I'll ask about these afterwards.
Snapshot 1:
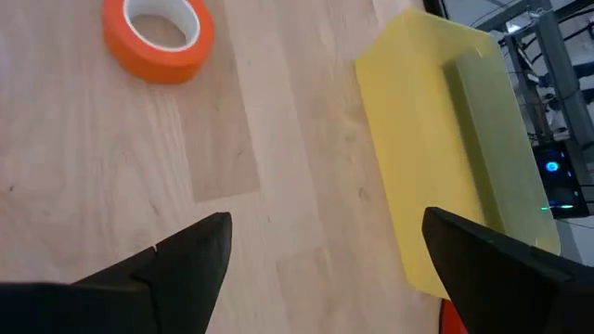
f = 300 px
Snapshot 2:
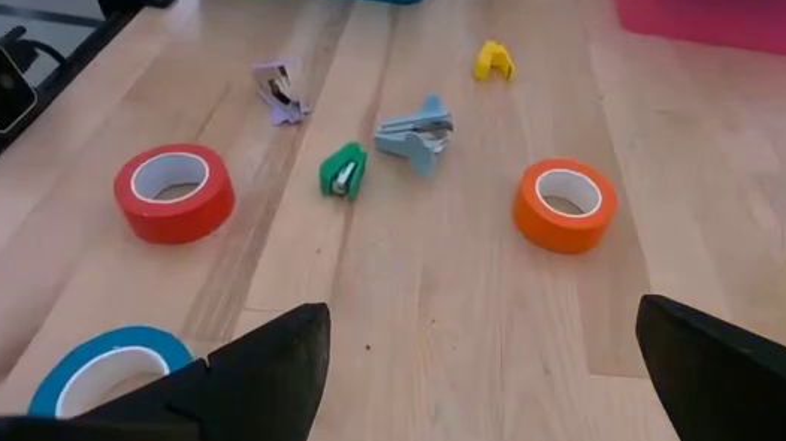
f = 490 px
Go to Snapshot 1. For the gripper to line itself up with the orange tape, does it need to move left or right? left
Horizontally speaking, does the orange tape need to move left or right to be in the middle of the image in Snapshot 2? left
